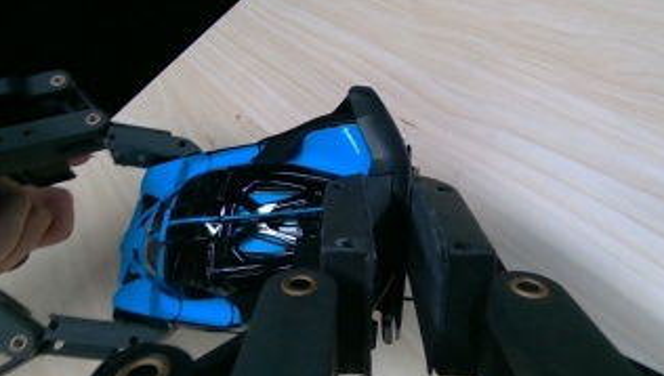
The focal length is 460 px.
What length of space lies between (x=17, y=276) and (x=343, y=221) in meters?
0.326

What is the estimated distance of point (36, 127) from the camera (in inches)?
7.00

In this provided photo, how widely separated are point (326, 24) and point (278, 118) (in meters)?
0.081

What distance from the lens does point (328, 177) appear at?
12.6 cm

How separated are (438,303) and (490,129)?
0.159m

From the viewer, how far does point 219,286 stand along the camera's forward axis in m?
0.137

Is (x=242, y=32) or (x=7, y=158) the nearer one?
(x=7, y=158)

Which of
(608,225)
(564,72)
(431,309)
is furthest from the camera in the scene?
(564,72)

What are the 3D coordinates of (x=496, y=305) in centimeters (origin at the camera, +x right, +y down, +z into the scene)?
(2.4, 1.7, 6.7)

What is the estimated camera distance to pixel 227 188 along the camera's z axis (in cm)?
14.0

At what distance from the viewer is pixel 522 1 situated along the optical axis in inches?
9.80

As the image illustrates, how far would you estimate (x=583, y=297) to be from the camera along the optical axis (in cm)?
16.5

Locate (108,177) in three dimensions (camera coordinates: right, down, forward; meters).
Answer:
(-0.161, -0.008, 0.331)

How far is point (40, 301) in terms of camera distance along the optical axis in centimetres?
29.3

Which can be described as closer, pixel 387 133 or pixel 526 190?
pixel 387 133

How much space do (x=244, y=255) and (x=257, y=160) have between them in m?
0.029

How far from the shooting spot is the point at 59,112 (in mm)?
192

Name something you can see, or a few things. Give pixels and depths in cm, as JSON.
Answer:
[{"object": "car", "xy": [244, 219], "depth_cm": 13.4}]
